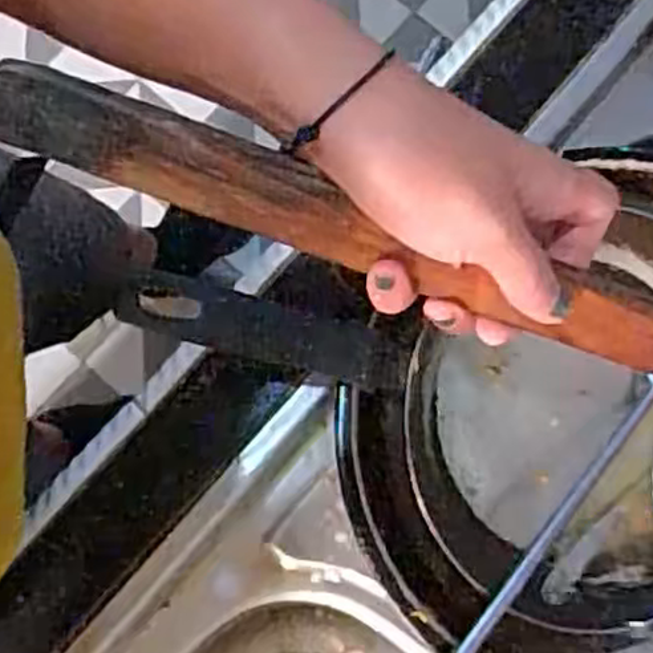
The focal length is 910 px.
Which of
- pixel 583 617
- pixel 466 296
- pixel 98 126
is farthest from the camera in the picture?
pixel 583 617

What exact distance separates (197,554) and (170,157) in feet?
0.989

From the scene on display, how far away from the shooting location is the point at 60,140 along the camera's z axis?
293 millimetres

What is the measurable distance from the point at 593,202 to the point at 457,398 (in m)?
0.210

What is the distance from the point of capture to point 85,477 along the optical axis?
0.546 m

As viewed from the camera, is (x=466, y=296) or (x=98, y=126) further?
(x=466, y=296)

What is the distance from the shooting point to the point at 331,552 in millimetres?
539

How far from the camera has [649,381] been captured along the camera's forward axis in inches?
21.63

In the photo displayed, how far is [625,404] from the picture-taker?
551 mm

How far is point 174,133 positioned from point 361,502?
0.277 meters

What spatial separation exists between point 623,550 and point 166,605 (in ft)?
0.887

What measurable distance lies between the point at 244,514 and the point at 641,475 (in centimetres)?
24.0

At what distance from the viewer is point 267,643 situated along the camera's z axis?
65.8cm

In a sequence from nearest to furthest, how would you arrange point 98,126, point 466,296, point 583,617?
point 98,126, point 466,296, point 583,617

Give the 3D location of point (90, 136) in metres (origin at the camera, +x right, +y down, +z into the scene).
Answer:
(-0.076, -0.062, 0.293)

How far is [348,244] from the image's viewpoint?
32.4 centimetres

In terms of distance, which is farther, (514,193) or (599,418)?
(599,418)

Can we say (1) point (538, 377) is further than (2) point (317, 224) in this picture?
Yes

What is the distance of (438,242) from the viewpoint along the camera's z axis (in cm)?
29.9

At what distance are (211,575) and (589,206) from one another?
318 mm

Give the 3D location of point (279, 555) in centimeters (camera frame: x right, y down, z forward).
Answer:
(-2.7, 13.3, 53.8)

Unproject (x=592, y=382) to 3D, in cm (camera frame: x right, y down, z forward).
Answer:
(16.1, 3.4, 54.8)

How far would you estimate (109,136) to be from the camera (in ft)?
0.961
